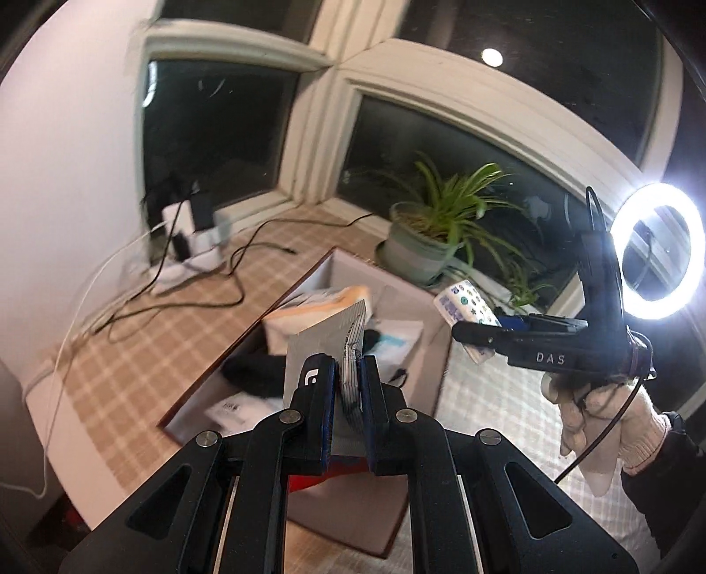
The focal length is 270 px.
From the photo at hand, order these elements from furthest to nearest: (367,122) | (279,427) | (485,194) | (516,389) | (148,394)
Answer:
(367,122)
(485,194)
(516,389)
(148,394)
(279,427)

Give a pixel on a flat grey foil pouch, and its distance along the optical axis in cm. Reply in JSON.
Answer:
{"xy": [327, 336], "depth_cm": 14.9}

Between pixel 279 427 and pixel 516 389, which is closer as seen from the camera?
pixel 279 427

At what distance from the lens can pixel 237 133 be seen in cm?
42.1

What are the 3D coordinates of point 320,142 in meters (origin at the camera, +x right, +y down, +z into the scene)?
(-0.063, -0.350, 0.557)

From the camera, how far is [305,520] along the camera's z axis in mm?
192

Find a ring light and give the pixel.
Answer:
(658, 252)

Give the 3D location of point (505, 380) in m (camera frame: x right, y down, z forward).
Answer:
(0.271, 0.149, 0.396)

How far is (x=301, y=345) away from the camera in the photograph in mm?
150

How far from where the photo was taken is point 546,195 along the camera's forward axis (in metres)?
0.427

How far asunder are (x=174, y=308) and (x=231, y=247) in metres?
0.170

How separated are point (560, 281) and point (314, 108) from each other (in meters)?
0.688

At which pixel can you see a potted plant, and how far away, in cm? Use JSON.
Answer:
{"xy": [424, 247], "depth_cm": 44.7}

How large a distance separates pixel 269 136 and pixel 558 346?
0.610 meters

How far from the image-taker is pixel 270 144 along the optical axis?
20.50 inches

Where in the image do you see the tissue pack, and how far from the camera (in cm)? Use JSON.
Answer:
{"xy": [463, 305], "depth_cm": 21.7}

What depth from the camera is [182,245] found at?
34.9cm

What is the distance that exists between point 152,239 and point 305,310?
0.295 meters

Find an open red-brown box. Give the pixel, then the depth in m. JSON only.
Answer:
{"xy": [203, 390], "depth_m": 0.188}

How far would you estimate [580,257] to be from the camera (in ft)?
1.450

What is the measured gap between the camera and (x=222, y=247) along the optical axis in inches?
17.90

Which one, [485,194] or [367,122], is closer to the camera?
[485,194]
